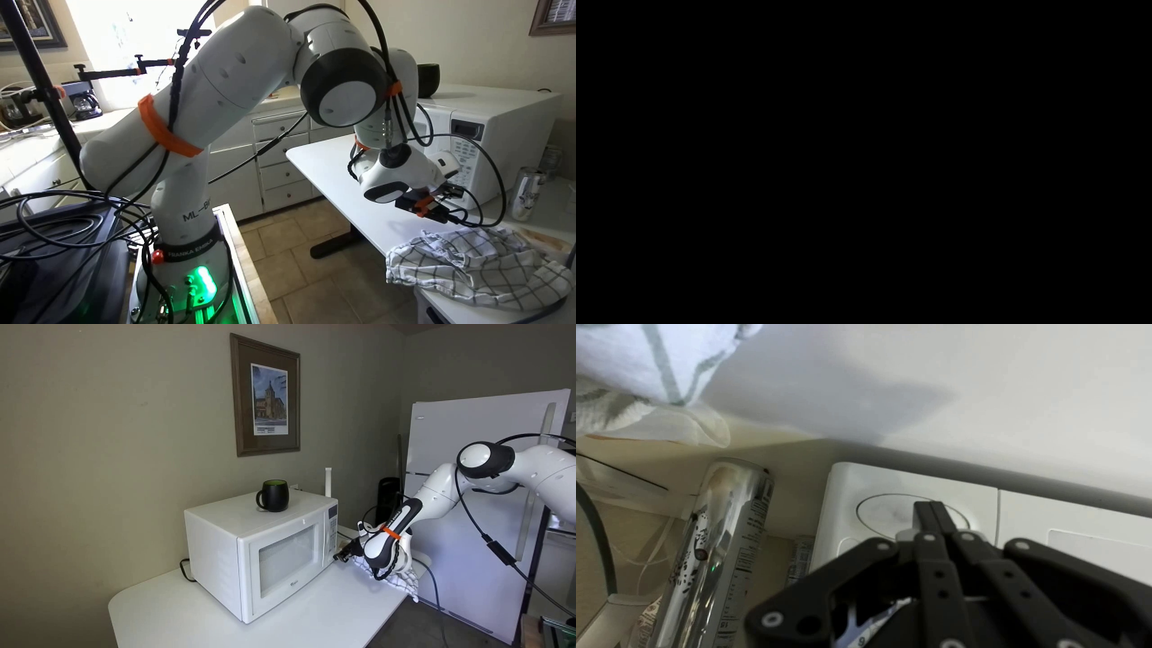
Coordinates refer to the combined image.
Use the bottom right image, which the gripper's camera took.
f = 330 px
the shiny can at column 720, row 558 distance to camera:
9.0 inches
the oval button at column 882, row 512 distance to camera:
7.0 inches
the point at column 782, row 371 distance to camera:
5.8 inches
